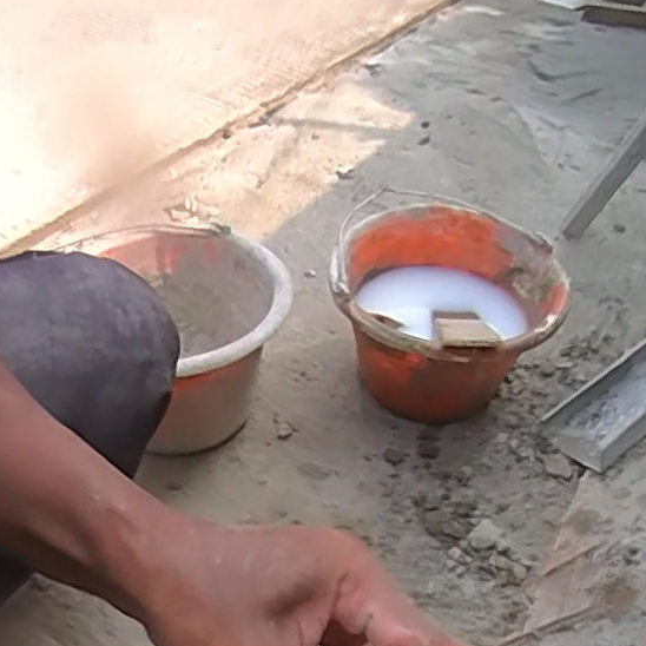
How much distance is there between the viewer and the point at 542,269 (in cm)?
76.6

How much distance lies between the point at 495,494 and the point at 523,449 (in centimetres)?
7.6

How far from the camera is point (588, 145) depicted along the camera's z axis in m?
1.365

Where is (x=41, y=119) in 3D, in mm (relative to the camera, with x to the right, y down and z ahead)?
(-544, -394, 1347)

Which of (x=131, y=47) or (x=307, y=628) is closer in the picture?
(x=307, y=628)

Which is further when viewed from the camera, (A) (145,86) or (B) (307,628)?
(A) (145,86)

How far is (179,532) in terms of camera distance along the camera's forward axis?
0.274m

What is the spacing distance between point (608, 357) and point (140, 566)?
74.9 cm

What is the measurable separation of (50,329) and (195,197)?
79.1cm

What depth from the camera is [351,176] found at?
1229 millimetres

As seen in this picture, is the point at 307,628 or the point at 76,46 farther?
the point at 76,46

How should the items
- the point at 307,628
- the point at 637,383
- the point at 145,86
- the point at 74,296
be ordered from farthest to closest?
the point at 145,86 → the point at 637,383 → the point at 74,296 → the point at 307,628

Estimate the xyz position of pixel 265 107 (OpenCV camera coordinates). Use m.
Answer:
(-0.119, -0.449, 1.453)

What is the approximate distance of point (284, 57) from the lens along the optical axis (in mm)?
1689

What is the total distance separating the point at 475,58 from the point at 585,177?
57.1 cm

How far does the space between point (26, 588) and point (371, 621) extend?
0.473 metres

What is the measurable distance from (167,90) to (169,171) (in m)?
0.362

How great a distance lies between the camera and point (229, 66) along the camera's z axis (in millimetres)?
1558

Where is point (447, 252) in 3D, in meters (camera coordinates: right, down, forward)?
(0.150, -0.085, 0.839)

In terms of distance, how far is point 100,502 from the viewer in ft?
0.927

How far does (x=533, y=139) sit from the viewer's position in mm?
1374

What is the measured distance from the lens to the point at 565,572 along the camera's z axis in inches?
24.55

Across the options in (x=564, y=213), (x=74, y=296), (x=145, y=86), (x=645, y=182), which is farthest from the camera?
(x=145, y=86)
